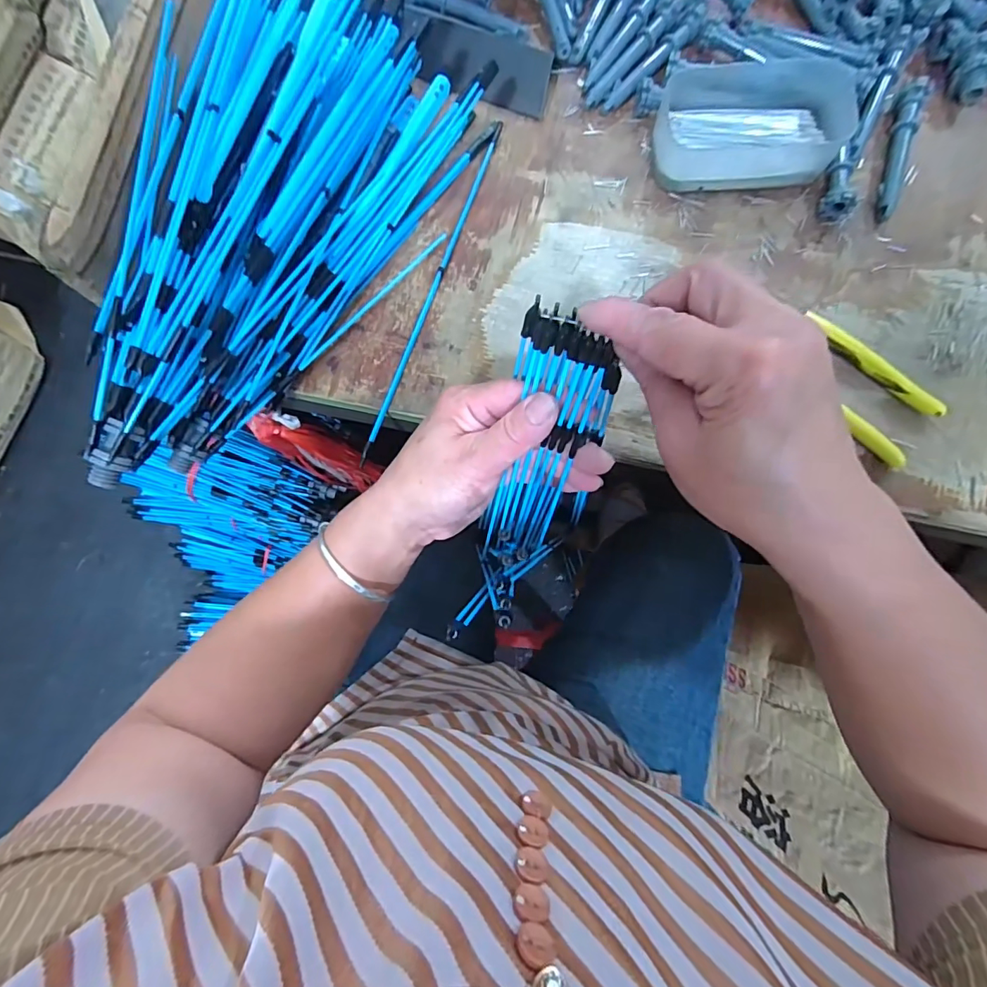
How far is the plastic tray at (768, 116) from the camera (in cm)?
33.4
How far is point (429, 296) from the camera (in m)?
0.336
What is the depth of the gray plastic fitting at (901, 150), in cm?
33.6
